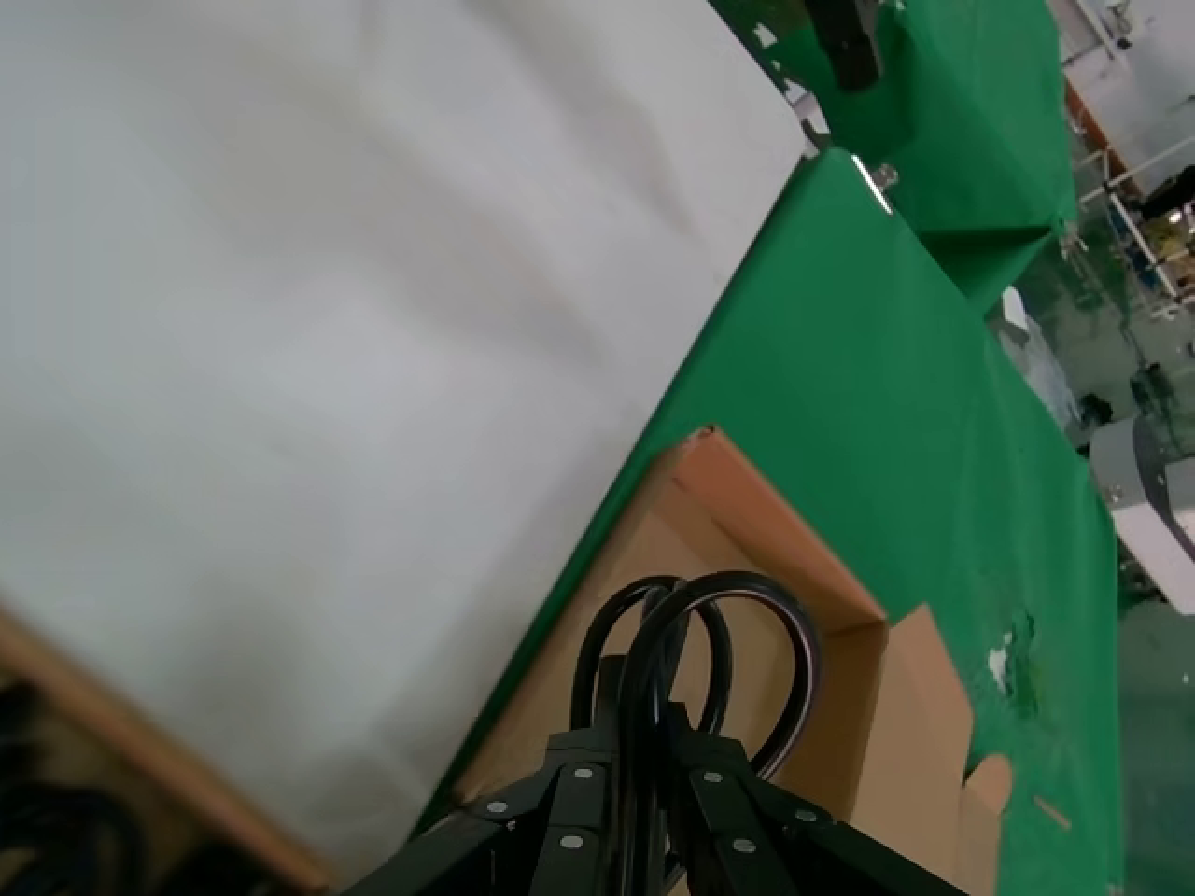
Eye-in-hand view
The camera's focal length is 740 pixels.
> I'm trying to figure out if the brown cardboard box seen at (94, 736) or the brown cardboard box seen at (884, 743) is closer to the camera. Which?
the brown cardboard box seen at (94, 736)
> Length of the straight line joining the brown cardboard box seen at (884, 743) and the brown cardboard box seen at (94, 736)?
15.5 in
